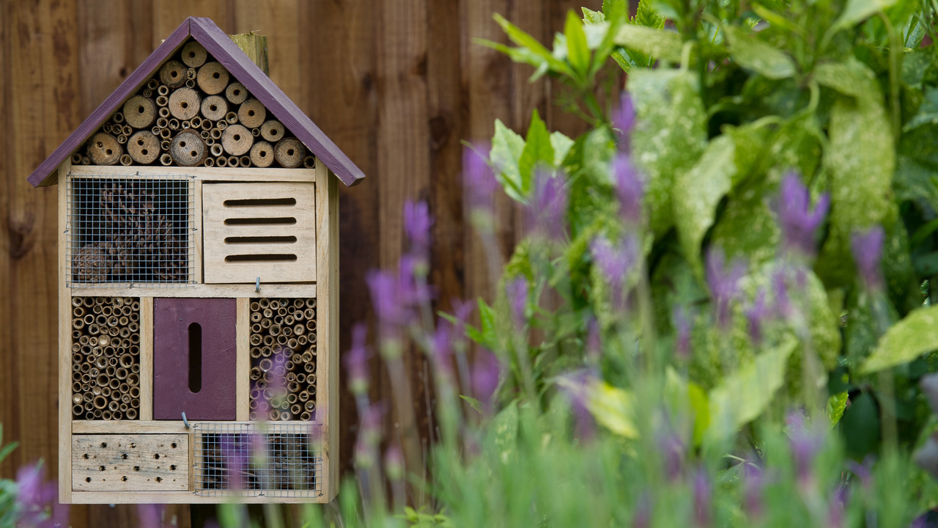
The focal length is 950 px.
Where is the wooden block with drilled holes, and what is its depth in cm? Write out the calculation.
Pixel: (130, 462)
Edges: (71, 462), (187, 462)
Size in pixels = 187 - 71 = 116 px
Real size ≈ 9.7 cm
Depth = focal length × real size / size in pixels = 950 × 9.7 / 116 = 79.4 cm
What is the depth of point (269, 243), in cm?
80.3
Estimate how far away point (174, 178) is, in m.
0.791
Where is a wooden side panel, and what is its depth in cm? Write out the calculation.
Pixel: (64, 340)
Edges: (64, 163), (64, 501)
Size in pixels = 501 - 163 = 338 px
Real size ≈ 28.1 cm
Depth = focal length × real size / size in pixels = 950 × 28.1 / 338 = 79.0 cm
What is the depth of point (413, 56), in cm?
99.8
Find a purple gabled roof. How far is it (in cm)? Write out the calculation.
Pixel: (238, 70)
Edges: (100, 104), (359, 169)
Size in pixels = √((359 - 100)² + (169 - 104)²) = 267 px
Real size ≈ 21.8 cm
Depth = focal length × real size / size in pixels = 950 × 21.8 / 267 = 77.6 cm
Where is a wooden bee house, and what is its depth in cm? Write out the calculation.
Pixel: (198, 284)
Edges: (198, 17), (198, 499)
Size in pixels = 499 - 17 = 482 px
Real size ≈ 40.3 cm
Depth = focal length × real size / size in pixels = 950 × 40.3 / 482 = 79.4 cm
